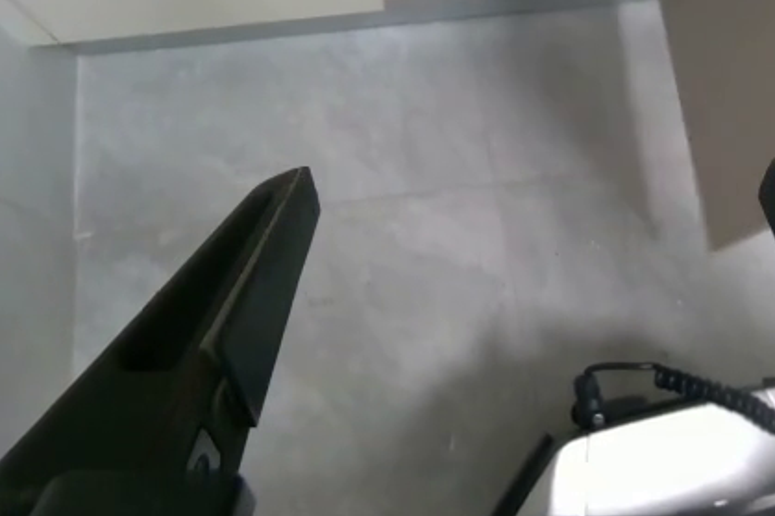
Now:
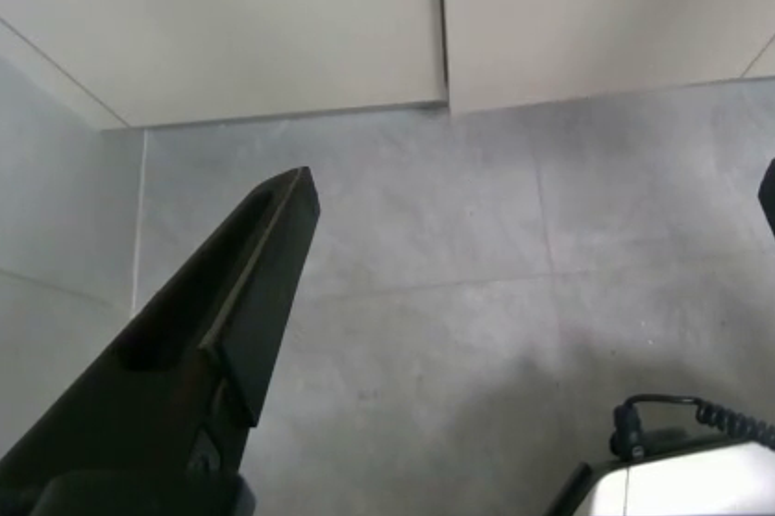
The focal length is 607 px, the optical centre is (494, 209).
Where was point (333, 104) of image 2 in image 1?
[271, 15]
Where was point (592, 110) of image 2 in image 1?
[533, 27]
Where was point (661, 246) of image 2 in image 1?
[603, 155]
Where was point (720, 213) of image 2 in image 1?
[659, 122]
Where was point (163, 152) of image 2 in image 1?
[100, 76]
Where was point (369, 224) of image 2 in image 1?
[314, 141]
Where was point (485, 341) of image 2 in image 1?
[434, 249]
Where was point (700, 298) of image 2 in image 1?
[641, 202]
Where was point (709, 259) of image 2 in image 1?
[649, 166]
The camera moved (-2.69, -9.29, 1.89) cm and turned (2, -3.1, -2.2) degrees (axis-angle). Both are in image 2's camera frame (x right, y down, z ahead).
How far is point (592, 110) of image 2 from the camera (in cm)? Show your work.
Match in image 1: (533, 27)
Lens distortion: small
Without the rotation = (533, 27) rotated by (-2, 3.1, 2.2) degrees = (572, 51)
Disparity in y = 51 − 110 = -59 px
Pixels from centre = 51 − 209 = -158 px
Depth = (focal length × move down − pixels from centre × move ahead) / disparity = (607 × (-9.29) − (-158) × 1.89) / (-59) = (-5639.03 − (-298.62)) / (-59) = -5340.41 / (-59) = 90.5 cm
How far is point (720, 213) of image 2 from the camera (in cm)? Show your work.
Match in image 1: (659, 122)
Lens distortion: small
Without the rotation = (659, 122) rotated by (-2, 3.1, 2.2) degrees = (697, 149)
Disparity in y = 149 − 213 = -64 px
Pixels from centre = 149 − 209 = -60 px
Depth = (focal length × move down − pixels from centre × move ahead) / disparity = (607 × (-9.29) − (-60) × 1.89) / (-64) = (-5639.03 − (-113.4)) / (-64) = -5525.63 / (-64) = 86.3 cm
